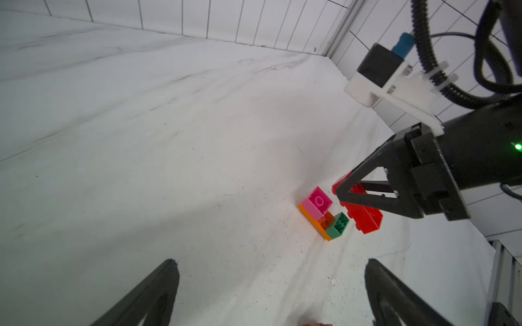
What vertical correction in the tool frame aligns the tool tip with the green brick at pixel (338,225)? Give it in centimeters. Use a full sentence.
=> The gripper's vertical error to the green brick at pixel (338,225), expressed in its own frame, is 9.5 centimeters down.
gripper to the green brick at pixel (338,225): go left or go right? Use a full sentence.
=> Relative to my fingers, the green brick at pixel (338,225) is on my right.
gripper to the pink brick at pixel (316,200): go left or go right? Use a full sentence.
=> Relative to my fingers, the pink brick at pixel (316,200) is on my right.
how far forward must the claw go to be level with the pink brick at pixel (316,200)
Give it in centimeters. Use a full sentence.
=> Along the tool axis, the pink brick at pixel (316,200) sits beyond the tool tip by 14.6 centimeters.
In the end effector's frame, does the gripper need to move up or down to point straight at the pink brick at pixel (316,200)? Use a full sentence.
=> For pointing at the pink brick at pixel (316,200), the required vertical shift in gripper coordinates is down.
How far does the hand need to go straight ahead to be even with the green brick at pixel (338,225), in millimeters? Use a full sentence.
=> Measured along the approach axis, the fingertips are short of the green brick at pixel (338,225) by 125 millimeters.
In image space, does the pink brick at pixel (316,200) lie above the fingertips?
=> Yes.
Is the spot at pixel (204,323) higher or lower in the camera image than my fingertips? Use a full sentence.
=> In the camera image, the spot at pixel (204,323) appears lower than the fingertips.
